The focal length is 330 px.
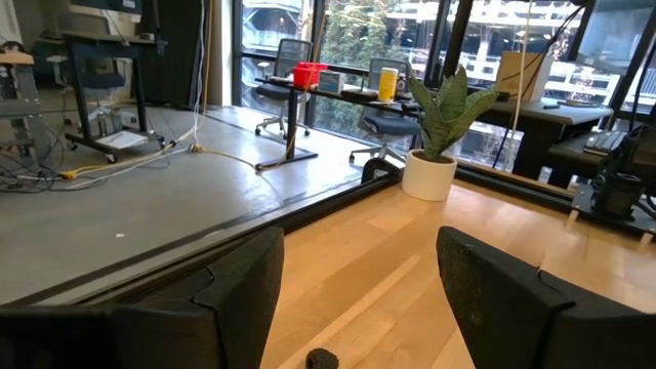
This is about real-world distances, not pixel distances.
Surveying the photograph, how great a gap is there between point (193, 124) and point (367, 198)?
356.4 cm

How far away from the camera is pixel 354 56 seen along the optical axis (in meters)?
3.561

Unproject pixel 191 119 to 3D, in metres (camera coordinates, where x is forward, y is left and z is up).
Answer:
(3.894, 1.648, 0.807)

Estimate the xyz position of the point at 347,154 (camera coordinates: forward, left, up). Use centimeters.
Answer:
(339.6, -17.3, 34.4)

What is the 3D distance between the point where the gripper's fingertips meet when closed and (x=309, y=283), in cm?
28.7

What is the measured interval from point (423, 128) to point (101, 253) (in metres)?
1.657

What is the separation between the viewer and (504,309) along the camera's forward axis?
7.0cm

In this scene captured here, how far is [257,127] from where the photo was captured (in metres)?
3.619

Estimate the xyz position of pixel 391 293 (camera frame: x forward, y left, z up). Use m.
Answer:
(0.380, -0.069, -0.121)

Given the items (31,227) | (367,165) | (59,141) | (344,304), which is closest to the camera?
(344,304)

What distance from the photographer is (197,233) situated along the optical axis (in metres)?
1.826

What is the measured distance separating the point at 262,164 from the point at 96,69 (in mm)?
1862

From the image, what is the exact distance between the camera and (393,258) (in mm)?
445

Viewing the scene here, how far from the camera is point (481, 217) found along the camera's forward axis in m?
0.596

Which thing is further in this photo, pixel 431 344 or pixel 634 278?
pixel 634 278

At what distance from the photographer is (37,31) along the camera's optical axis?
3.248 m

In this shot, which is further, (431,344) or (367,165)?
(367,165)

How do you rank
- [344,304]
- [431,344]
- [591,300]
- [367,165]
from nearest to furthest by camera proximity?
[591,300]
[431,344]
[344,304]
[367,165]

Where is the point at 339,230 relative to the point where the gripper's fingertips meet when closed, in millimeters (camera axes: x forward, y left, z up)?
(389, -3, -44)

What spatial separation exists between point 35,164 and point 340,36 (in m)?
2.948

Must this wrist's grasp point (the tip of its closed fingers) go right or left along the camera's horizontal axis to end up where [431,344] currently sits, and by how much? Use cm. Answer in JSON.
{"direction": "right", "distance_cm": 8.6}

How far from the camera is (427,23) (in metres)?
3.137

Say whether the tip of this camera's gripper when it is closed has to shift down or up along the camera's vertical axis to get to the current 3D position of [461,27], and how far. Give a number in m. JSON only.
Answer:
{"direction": "up", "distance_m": 0.463}

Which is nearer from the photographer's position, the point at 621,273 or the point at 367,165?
the point at 621,273

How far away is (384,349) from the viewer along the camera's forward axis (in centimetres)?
30.7

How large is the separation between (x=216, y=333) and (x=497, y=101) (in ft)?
3.835

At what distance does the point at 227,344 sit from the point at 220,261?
0.066ft
